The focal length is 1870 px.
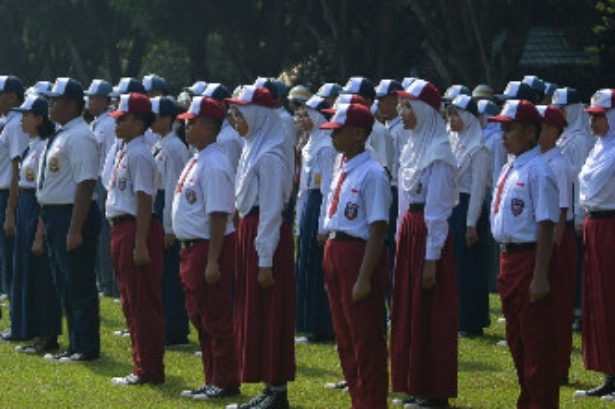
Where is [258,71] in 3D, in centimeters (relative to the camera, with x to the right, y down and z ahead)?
(-111, -302, 4223)

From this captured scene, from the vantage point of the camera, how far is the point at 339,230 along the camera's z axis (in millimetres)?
11393

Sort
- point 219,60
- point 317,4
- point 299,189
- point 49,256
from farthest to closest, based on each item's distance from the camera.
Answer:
point 219,60, point 317,4, point 299,189, point 49,256

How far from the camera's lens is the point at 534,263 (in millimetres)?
11831

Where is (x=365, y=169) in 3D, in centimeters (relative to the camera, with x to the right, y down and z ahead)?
(35, -21, 1129)

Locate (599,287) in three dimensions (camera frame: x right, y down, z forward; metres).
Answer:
(2.01, 0.57, 12.97)

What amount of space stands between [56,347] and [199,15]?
24585 millimetres

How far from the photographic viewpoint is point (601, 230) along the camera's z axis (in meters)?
12.9

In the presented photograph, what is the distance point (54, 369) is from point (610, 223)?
4.57 metres

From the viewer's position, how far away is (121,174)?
45.3 ft

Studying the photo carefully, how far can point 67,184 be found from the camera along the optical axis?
14.6 meters

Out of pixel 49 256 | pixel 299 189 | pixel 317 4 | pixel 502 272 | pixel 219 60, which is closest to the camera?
pixel 502 272

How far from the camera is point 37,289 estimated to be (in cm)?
1565

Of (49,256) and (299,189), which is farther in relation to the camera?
(299,189)

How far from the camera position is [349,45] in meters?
37.8

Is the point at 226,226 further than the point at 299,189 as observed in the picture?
No

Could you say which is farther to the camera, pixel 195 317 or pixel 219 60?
pixel 219 60

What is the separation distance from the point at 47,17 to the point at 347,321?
37.1 meters

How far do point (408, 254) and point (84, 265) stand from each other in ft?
11.0

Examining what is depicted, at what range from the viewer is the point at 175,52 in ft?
187

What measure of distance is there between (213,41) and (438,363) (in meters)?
45.5

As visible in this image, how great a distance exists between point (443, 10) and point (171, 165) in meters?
17.7

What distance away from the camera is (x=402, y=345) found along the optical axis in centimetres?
1252
